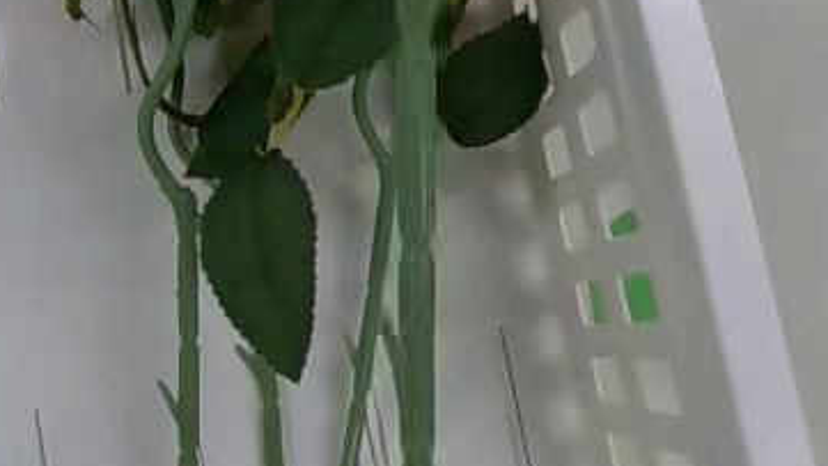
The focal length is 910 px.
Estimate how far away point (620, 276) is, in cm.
25.8
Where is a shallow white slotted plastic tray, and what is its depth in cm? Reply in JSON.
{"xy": [615, 368], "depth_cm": 27.2}
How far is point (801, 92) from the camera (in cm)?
33.2
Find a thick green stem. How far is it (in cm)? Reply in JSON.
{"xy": [386, 205], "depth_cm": 31.3}
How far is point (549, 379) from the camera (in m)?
0.31
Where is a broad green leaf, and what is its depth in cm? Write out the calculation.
Location: (260, 237)
Endpoints: (259, 159), (259, 354)
Size in pixels = 354 - 159 = 195 px
Real size: about 5.1 cm
Depth = focal length * real size / size in pixels = 910 * 5.1 / 195 = 23.8 cm
